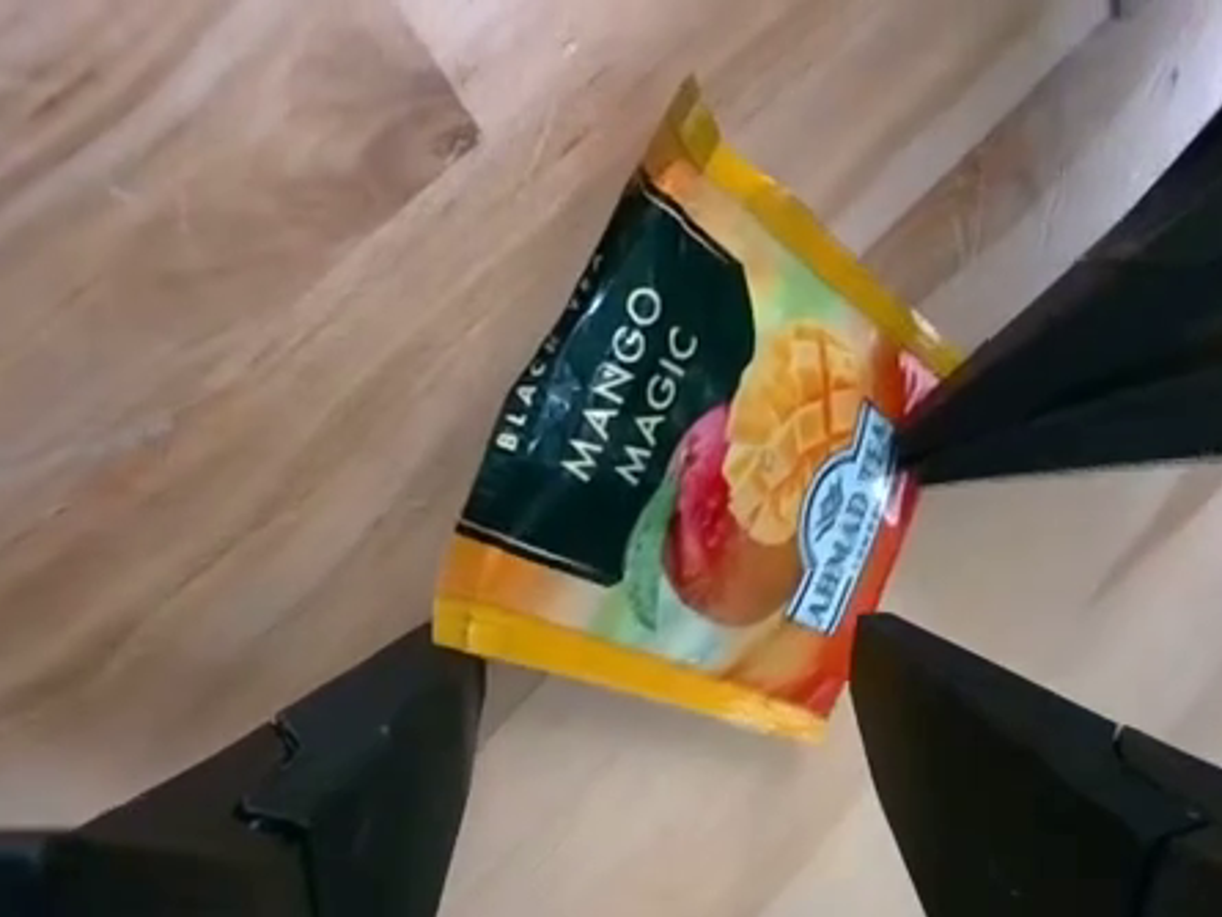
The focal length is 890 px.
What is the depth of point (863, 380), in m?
0.12
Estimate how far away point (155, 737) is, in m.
0.09
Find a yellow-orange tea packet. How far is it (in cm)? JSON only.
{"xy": [674, 437], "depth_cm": 10.4}
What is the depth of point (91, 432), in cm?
7.4
